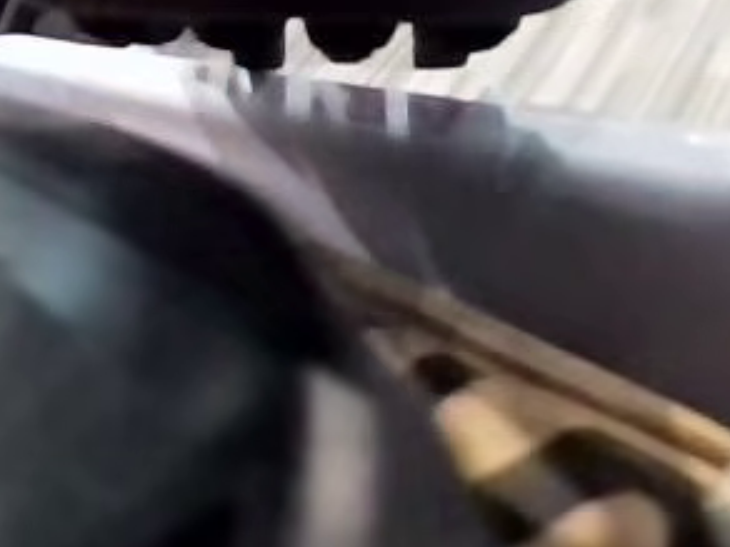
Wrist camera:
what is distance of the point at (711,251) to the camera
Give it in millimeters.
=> 122 millimeters.
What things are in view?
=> There is a dark scalloped edge, a dark grey panel with a pale rim, a large dark rounded shape, a brownish diagonal strip, some tan and black shapes, and a pale streaked surface.
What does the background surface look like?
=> At the top right there is a pale, streaked surface in cream and grey tones.
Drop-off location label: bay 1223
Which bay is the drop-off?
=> The drop-off is bay 1223.
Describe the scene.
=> This is a blurry close-up dominated by dark, smooth surfaces, with a brownish strip running diagonally down to the right. A dark scalloped edge hangs at the top, and tan and black shapes sit at the lower right. A pale streaked surface shows in the top right corner.
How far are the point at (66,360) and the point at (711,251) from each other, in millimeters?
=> 104 millimeters.
